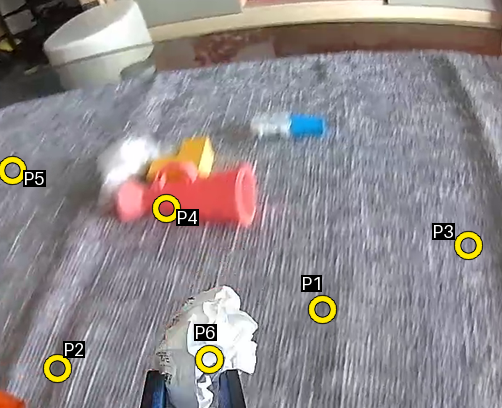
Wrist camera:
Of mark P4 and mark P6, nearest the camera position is mark P6.
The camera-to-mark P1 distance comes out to 23.1cm.
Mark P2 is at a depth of 22.6cm.
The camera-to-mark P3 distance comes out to 24.5cm.
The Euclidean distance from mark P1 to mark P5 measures 33.5cm.
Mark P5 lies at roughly 40.0cm from the camera.
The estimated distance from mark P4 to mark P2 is 12.5cm.
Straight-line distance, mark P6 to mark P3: 19.8cm.
